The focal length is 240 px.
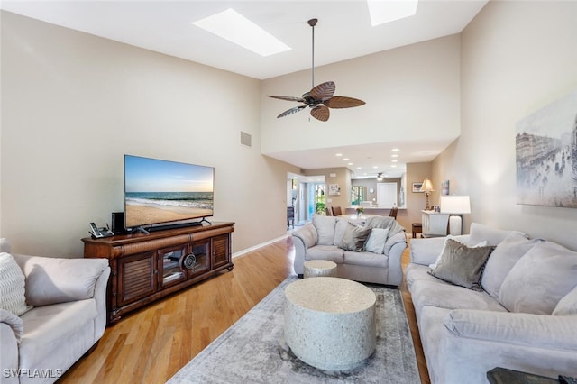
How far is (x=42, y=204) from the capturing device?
2469 mm

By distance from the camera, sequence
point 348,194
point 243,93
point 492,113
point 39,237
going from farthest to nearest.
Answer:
point 348,194 > point 243,93 > point 492,113 > point 39,237

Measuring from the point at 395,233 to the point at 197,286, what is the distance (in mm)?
2892

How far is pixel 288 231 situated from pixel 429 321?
672cm

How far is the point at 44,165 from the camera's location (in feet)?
8.13

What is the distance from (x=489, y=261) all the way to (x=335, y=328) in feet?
5.00

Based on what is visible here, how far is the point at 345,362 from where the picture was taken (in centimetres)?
166

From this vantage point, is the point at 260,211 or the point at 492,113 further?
the point at 260,211

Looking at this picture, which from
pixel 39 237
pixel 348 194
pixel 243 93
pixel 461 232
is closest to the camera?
pixel 39 237

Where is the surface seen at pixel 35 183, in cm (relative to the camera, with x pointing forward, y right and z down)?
(242, -254, -9)

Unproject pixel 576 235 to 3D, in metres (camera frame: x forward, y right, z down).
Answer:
(1.75, 2.09, 0.32)

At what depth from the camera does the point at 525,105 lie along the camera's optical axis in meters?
2.35

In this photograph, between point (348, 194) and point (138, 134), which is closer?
point (138, 134)

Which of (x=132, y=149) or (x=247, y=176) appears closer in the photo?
(x=132, y=149)

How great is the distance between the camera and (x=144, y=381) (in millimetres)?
1636

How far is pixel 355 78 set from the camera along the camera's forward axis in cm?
468

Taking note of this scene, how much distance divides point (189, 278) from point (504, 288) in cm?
329

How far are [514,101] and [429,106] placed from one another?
1.73 meters

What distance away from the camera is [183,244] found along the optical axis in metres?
3.12

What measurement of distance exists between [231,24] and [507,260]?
4.07 m

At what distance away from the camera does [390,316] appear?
8.08 feet

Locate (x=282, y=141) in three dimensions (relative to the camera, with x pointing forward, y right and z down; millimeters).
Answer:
(5340, -130, -1110)

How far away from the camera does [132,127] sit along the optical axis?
3.23m
